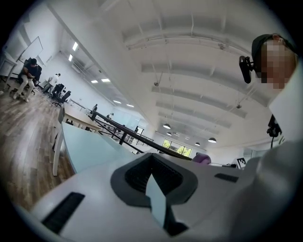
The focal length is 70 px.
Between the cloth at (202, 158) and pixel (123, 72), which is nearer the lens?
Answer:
The cloth at (202, 158)
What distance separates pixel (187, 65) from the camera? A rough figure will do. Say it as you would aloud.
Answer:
Two hundred eleven centimetres
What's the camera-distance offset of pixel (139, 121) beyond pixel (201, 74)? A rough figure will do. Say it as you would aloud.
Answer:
Four hundred three centimetres
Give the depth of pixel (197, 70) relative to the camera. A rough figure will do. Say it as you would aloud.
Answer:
Two hundred ten centimetres
